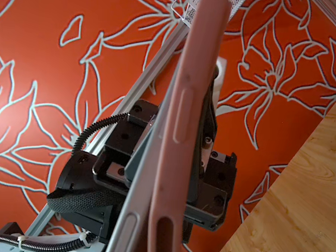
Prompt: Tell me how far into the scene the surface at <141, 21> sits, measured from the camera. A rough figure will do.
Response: 64 centimetres

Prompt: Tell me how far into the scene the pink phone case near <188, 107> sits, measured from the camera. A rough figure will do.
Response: 8 centimetres

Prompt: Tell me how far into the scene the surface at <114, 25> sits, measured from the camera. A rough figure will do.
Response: 65 centimetres

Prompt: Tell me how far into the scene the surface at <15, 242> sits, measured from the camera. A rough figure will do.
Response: 34 centimetres

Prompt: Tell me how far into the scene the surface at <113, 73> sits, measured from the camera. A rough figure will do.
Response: 66 centimetres

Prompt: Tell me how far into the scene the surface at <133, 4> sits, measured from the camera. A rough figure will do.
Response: 64 centimetres

